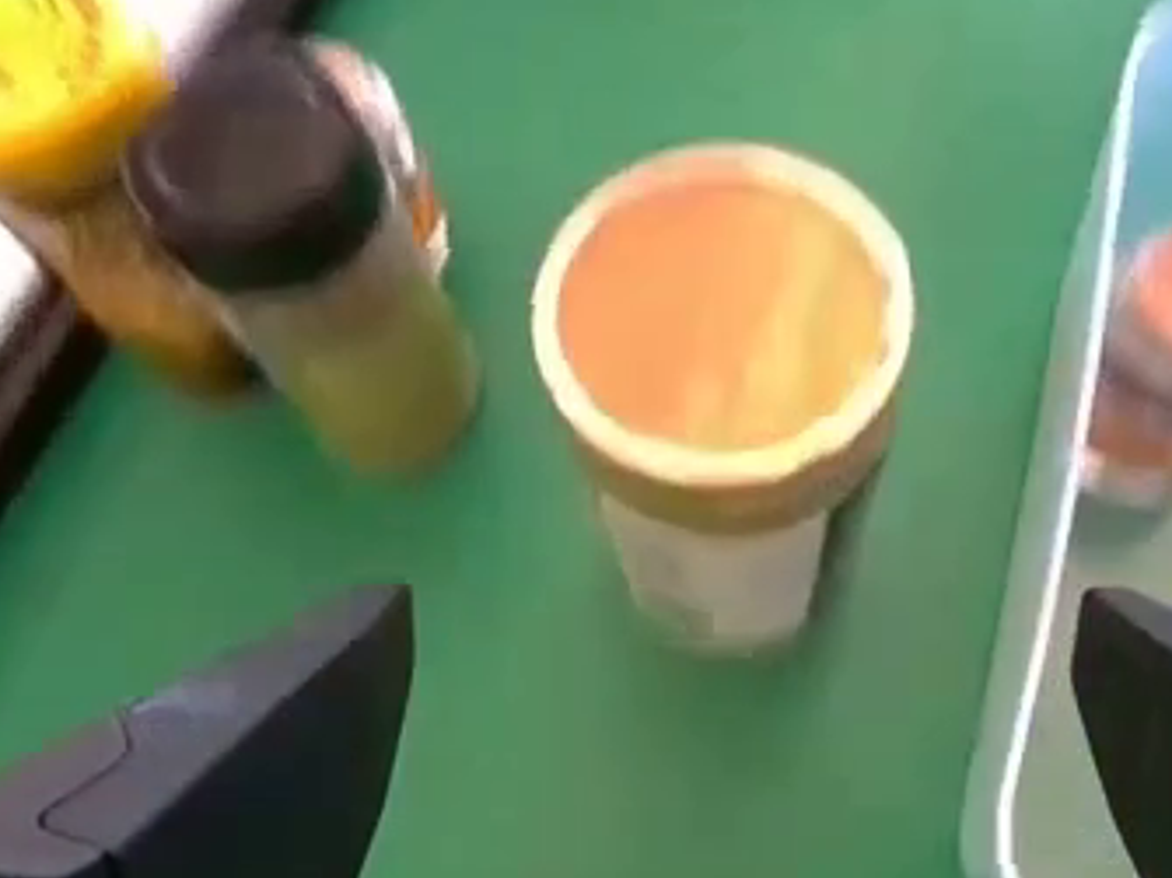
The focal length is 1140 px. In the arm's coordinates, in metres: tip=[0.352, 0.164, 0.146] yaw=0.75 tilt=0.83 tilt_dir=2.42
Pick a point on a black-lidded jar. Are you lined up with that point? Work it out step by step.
Black-lidded jar: pixel (260, 187)
Going straight down, the gripper lands at: (760, 855)
Offset right in the image: about -0.083 m
Offset up in the image: about 0.098 m
Image right, in the arm's axes = (cos(yaw), sin(yaw)) = (cos(0.75), sin(0.75)) = (0.732, 0.682)
Image up, in the arm's axes = (-sin(yaw), cos(yaw)) = (-0.682, 0.732)
Move = offset right * image right + offset up * image up = -0.083 * (0.732, 0.682) + 0.098 * (-0.682, 0.732) = (-0.128, 0.015) m
New position = tip + move = (0.352, 0.164) + (-0.128, 0.015) = (0.224, 0.179) m
Distance to move = sqrt((-0.128)^2 + 0.015^2) = 0.129 m
Lined up (within 0.02 m)? 0.129 >= 0.02, so no
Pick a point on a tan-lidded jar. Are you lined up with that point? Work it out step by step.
Tan-lidded jar: pixel (725, 302)
Going straight down, the gripper lands at: (760, 855)
Offset right in the image: about -0.001 m
Offset up in the image: about 0.074 m
Image right, in the arm's axes = (cos(yaw), sin(yaw)) = (cos(0.75), sin(0.75)) = (0.732, 0.682)
Image up, in the arm's axes = (-sin(yaw), cos(yaw)) = (-0.682, 0.732)
Move = offset right * image right + offset up * image up = -0.001 * (0.732, 0.682) + 0.074 * (-0.682, 0.732) = (-0.051, 0.053) m
New position = tip + move = (0.352, 0.164) + (-0.051, 0.053) = (0.301, 0.217) m
Distance to move = sqrt((-0.051)^2 + 0.053^2) = 0.074 m
Lined up (within 0.02 m)? 0.074 >= 0.02, so no
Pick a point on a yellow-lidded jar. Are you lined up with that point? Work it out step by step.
Yellow-lidded jar: pixel (26, 78)
Going straight down, the gripper lands at: (760, 855)
Offset right in the image: about -0.130 m
Offset up in the image: about 0.123 m
Image right, in the arm's axes = (cos(yaw), sin(yaw)) = (cos(0.75), sin(0.75)) = (0.732, 0.682)
Image up, in the arm's axes = (-sin(yaw), cos(yaw)) = (-0.682, 0.732)
Move = offset right * image right + offset up * image up = -0.130 * (0.732, 0.682) + 0.123 * (-0.682, 0.732) = (-0.179, 0.001) m
New position = tip + move = (0.352, 0.164) + (-0.179, 0.001) = (0.173, 0.165) m
Distance to move = sqrt((-0.179)^2 + 0.001^2) = 0.179 m
Lined up (within 0.02 m)? 0.179 >= 0.02, so no
